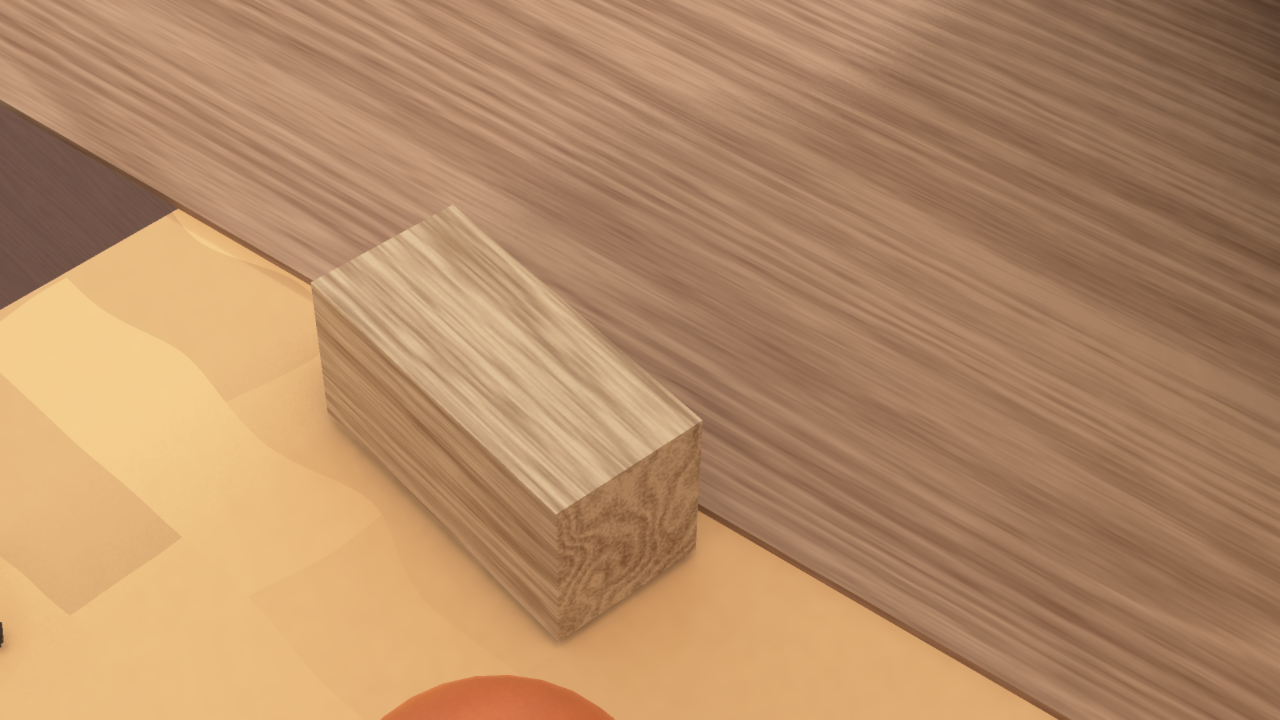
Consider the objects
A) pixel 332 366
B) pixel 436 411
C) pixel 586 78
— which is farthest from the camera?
pixel 586 78

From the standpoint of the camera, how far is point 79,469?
1.451 ft

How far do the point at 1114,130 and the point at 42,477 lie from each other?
0.814ft

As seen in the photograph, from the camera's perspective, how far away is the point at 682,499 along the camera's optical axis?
0.41 m

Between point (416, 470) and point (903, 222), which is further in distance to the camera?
point (903, 222)

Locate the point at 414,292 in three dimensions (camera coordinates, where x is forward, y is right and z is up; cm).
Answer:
(42.2, -4.2, 1.3)

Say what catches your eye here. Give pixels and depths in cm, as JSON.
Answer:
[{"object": "block", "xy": [509, 419], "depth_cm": 40.0}]

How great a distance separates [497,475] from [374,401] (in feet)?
0.13

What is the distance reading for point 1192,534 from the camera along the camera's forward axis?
1.418 feet

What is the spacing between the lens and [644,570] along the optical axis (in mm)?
419

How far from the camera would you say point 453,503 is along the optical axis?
0.42 m

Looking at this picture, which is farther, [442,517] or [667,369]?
[667,369]

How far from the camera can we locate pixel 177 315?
471mm

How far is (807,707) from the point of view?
1.333 ft

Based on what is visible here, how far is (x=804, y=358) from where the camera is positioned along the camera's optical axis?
1.518 ft

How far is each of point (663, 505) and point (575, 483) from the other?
25 millimetres

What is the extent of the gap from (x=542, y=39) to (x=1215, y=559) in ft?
0.67

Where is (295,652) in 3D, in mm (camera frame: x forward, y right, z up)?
(413, -63, -54)
